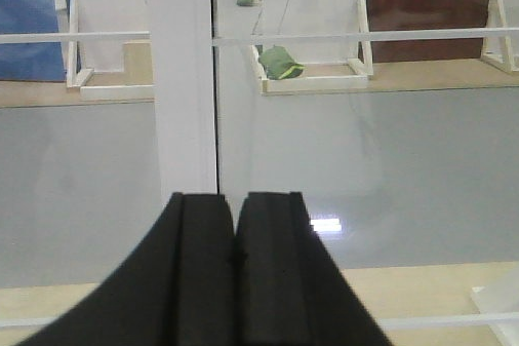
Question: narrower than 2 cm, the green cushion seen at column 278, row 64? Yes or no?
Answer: No.

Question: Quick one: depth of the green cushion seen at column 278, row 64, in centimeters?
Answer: 60.3

